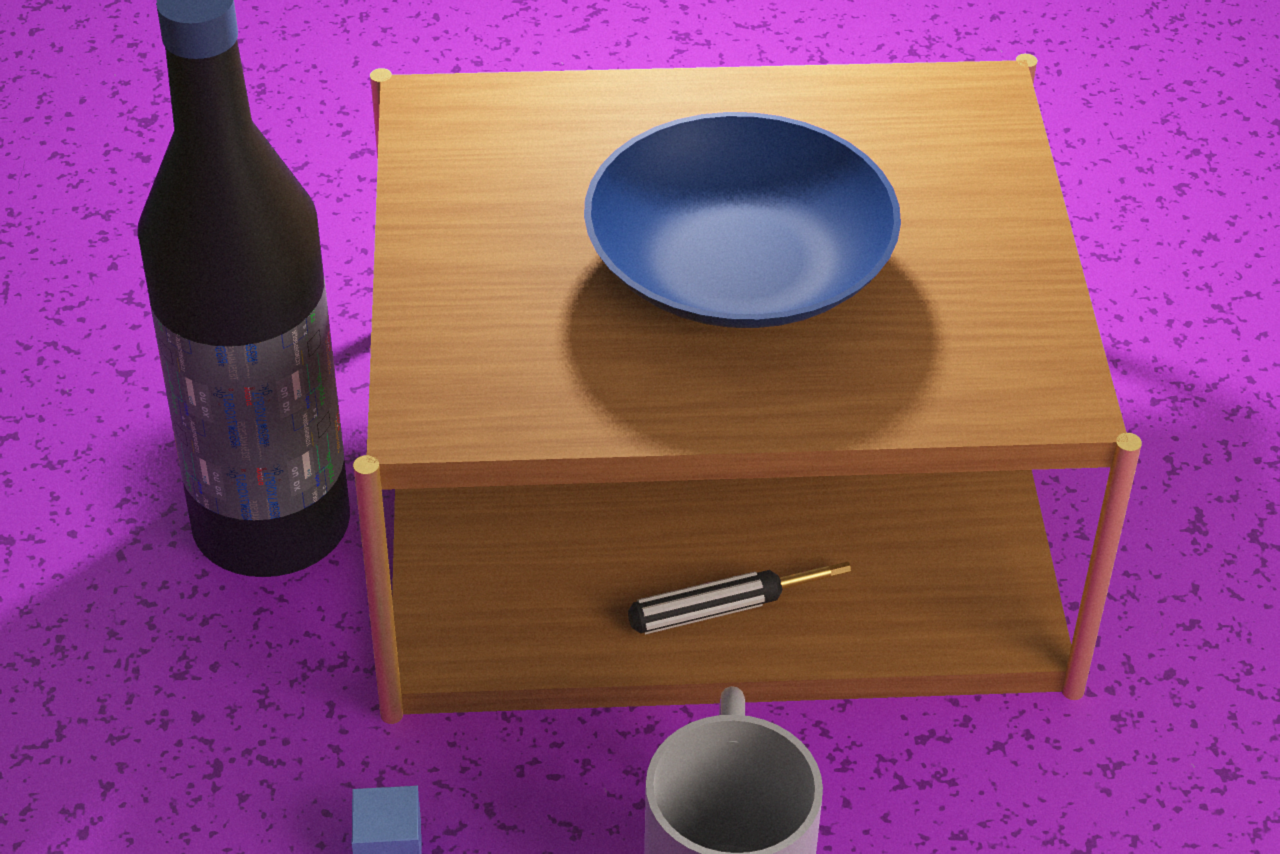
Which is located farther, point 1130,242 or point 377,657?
point 1130,242

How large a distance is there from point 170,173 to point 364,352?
26.3cm

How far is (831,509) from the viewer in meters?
1.146

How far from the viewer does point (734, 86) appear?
113.2cm

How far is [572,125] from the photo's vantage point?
3.644 ft

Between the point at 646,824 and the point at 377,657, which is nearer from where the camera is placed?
the point at 646,824

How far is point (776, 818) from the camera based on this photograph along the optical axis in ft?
3.275

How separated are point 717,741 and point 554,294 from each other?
0.670 feet

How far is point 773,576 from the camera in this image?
109.6 centimetres

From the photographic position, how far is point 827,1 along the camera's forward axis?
57.28 inches

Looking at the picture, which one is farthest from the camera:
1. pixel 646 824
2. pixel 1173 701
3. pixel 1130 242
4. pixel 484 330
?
pixel 1130 242

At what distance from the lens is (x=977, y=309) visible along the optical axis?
1.027 metres

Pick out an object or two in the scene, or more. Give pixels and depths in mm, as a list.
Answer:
- screwdriver (719, 598): 1089 mm
- block (386, 820): 1003 mm

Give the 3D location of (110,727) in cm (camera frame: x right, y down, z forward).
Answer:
(-23.5, 13.3, 107.0)

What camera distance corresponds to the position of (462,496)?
1.149 meters

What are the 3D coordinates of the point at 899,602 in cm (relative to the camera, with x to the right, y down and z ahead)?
(11.9, 8.0, 110.6)

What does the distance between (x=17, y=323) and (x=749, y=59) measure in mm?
450

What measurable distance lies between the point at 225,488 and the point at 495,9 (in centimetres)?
46.2
